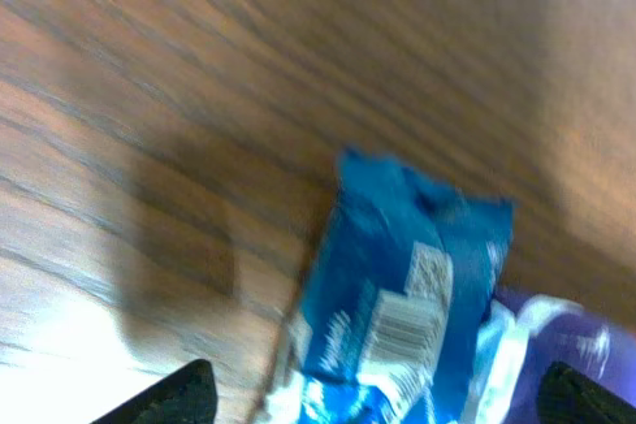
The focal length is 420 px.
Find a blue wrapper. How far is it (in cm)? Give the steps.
Position in the image: (364, 401)
Opposite edges: (300, 306), (473, 365)
Apparent size = √((473 - 300)² + (365 - 306)²) = 183 px
Real size ≈ 4.6 cm
Distance from the camera = focal length × real size / apparent size = 420 × 4.6 / 183 = 10.6 cm
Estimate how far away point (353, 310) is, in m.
0.095
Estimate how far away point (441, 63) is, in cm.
12.7
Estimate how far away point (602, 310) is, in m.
0.177
